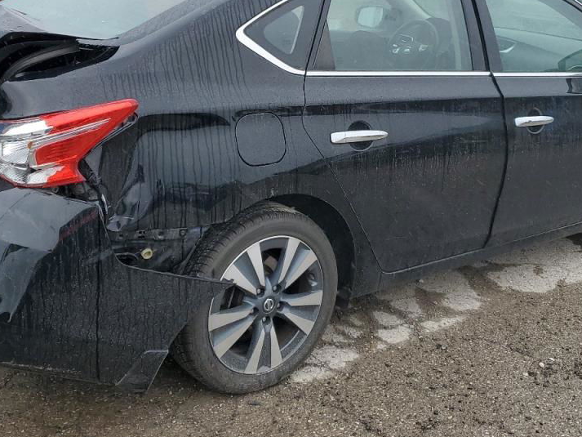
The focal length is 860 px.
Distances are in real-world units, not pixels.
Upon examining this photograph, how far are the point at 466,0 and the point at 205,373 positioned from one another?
1.96 m

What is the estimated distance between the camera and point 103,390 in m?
3.28

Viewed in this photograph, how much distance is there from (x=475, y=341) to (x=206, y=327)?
1.38 m

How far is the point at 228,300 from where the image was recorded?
308cm

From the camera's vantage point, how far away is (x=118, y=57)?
279 centimetres

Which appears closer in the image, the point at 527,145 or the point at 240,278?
the point at 240,278

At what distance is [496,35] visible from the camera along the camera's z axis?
3.81 m

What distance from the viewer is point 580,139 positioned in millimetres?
4131

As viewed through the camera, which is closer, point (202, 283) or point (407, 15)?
point (202, 283)

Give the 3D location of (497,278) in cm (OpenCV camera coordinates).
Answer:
(107, 31, 451)

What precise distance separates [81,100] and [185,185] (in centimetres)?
42

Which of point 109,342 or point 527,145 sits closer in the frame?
point 109,342

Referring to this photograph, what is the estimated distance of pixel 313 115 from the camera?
3122 mm

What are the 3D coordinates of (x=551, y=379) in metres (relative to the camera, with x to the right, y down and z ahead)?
(1.06, 0.65, 3.55)

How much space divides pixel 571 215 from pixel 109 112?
2.57 meters

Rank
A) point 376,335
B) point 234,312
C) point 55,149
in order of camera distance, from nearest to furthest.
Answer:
1. point 55,149
2. point 234,312
3. point 376,335

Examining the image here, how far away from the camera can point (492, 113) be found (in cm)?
371

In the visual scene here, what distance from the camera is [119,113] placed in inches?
105

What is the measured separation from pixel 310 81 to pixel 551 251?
238cm

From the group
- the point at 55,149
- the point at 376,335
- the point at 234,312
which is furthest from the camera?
the point at 376,335

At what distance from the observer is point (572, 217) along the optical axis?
4.31 m

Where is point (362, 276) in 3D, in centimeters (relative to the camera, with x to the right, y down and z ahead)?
(29, 23, 350)

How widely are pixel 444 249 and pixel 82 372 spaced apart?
1679 millimetres
